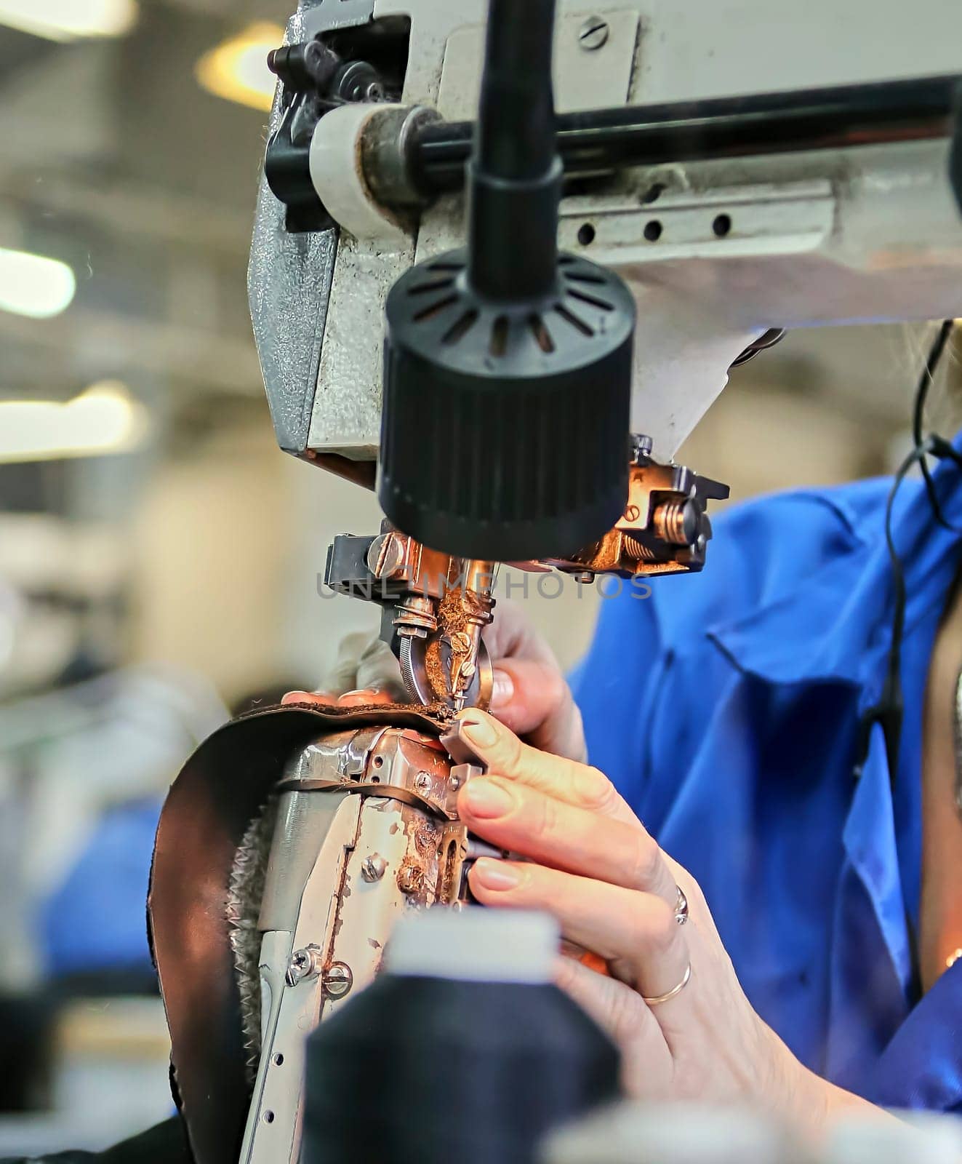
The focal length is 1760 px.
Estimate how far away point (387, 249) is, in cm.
50.1
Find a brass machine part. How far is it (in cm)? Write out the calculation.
Position in the image: (651, 527)
Endpoints: (577, 573), (715, 482)
Apparent span = √((715 − 577)² + (573 − 482)²) = 165 px
Physical span ≈ 4.8 cm
Depth = focal length × physical span ÷ apparent span = 1760 × 4.8 ÷ 165 = 51.2 cm
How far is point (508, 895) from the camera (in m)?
0.51
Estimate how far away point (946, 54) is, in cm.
43.9
